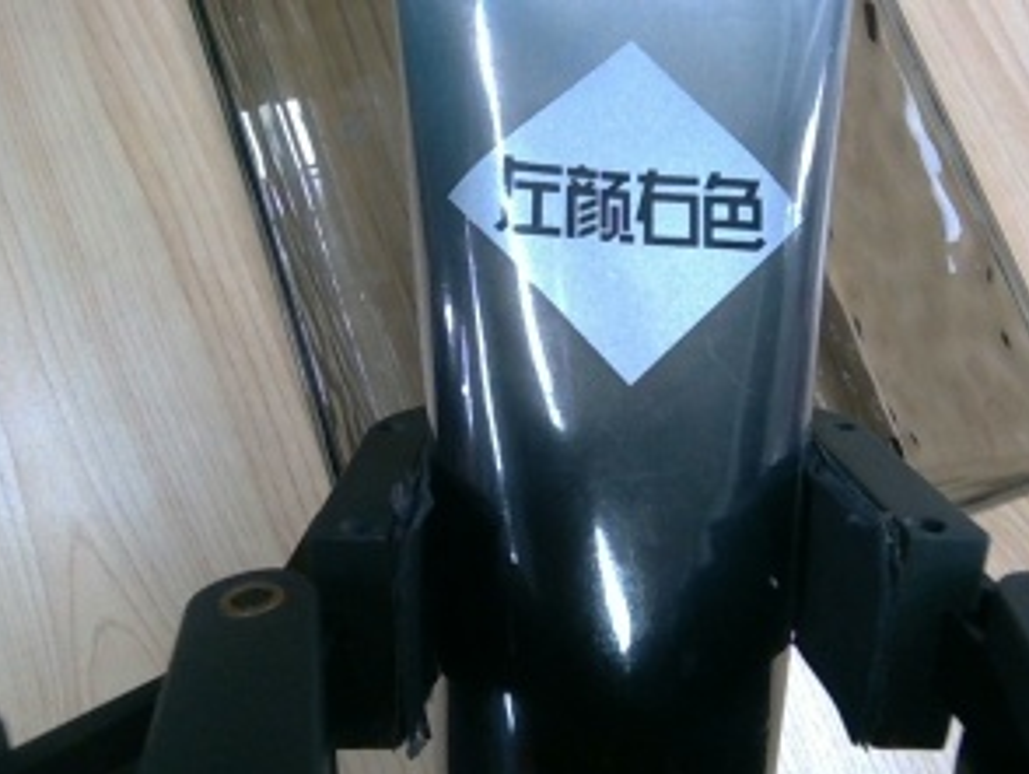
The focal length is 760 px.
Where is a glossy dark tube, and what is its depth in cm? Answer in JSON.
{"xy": [617, 351], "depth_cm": 7.4}
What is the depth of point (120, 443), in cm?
23.4
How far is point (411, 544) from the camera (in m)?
0.07
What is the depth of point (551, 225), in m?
0.07
